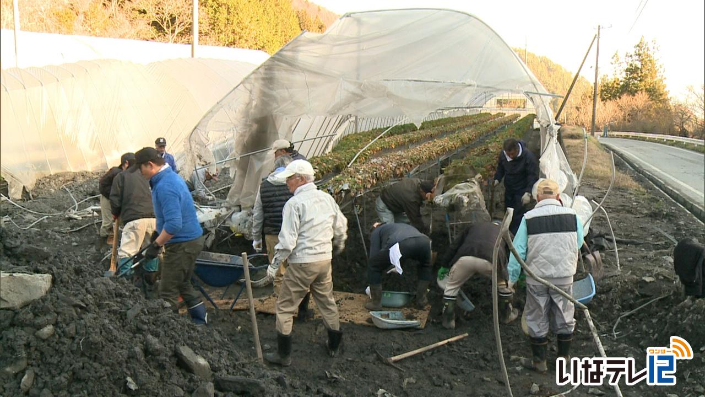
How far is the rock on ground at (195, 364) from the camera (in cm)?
377.5
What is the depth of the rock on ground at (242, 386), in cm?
372.5
